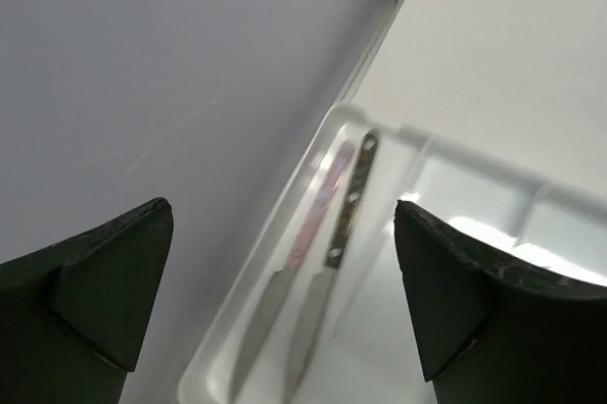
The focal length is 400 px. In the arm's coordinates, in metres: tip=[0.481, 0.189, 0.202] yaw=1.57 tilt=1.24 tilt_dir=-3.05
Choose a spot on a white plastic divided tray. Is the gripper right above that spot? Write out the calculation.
White plastic divided tray: at (366, 362)
Going straight down, the gripper lands at: (356, 259)
Error right in the image: about 0.003 m
Error up in the image: about -0.074 m
Image right, in the arm's axes = (cos(yaw), sin(yaw)) = (cos(1.57), sin(1.57)) = (0.001, 1.000)
Image up, in the arm's axes = (-sin(yaw), cos(yaw)) = (-1.000, 0.001)
Move = error right * image right + error up * image up = 0.003 * (0.001, 1.000) + (-0.074) * (-1.000, 0.001) = (0.074, 0.003) m
Target = tip + move = (0.481, 0.189) + (0.074, 0.003) = (0.555, 0.192) m
Distance to move = sqrt(0.074^2 + 0.003^2) = 0.074 m
Lined up (within 0.02 m)? 0.074 >= 0.02, so no
